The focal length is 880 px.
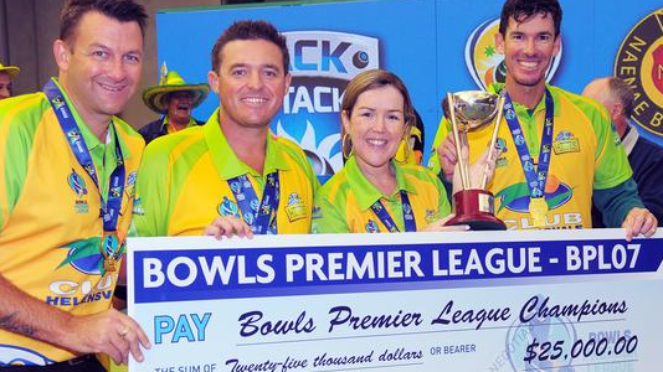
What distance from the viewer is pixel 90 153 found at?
7.28 feet

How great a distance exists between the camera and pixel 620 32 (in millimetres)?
5262

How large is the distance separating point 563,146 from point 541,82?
25 cm

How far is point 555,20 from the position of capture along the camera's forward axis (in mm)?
2968

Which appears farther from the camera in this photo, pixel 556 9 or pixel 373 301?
pixel 556 9

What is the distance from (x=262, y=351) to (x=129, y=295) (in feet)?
1.16

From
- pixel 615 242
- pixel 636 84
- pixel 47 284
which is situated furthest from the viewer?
pixel 636 84

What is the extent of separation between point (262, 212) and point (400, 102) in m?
0.57

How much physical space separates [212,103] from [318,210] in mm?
3740

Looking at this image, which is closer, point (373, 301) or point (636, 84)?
point (373, 301)

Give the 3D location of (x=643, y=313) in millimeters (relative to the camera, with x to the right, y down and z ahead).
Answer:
(908, 370, 2566)

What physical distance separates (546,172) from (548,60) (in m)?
0.39

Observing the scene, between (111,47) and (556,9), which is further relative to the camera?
(556,9)

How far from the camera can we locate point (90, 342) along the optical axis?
1938 mm

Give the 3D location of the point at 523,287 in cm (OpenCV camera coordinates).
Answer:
(53, 28, 241)

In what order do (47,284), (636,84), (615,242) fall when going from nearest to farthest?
(47,284) → (615,242) → (636,84)

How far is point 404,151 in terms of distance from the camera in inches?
126

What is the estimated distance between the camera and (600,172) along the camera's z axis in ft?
9.94

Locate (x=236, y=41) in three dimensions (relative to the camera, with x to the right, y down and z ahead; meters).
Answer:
(-0.29, -0.44, 2.63)

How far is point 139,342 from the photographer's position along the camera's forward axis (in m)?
2.01

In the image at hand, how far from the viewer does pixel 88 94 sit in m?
2.25

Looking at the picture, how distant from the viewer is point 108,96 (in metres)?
2.24

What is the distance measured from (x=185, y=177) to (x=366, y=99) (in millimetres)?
619
